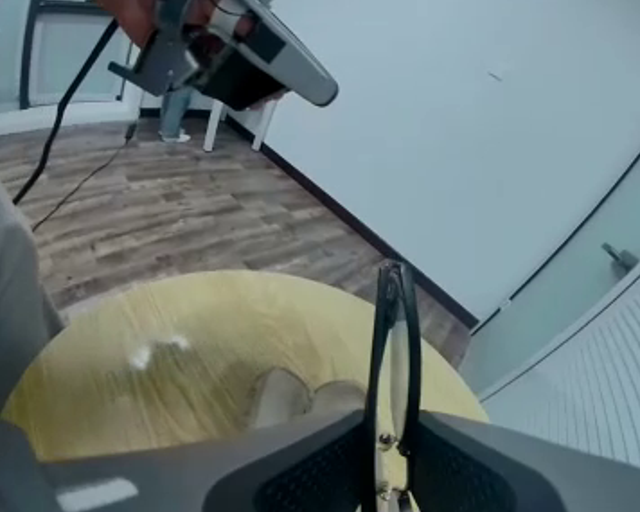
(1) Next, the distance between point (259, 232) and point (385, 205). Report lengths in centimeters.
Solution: about 87.0 centimeters
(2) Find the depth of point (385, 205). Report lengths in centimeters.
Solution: about 187.2 centimeters
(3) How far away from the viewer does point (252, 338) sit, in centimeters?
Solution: about 33.7 centimeters
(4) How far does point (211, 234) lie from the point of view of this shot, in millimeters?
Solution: about 1520 millimeters
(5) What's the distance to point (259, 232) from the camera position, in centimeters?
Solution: about 167.1 centimeters
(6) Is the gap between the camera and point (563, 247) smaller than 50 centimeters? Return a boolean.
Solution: false
